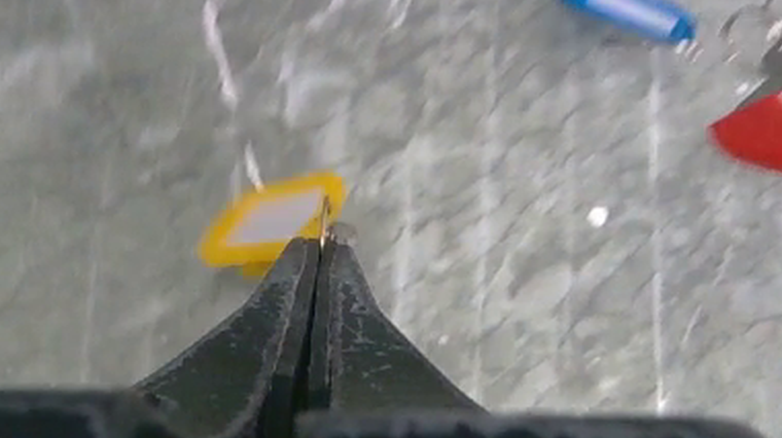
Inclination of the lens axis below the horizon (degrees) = 60
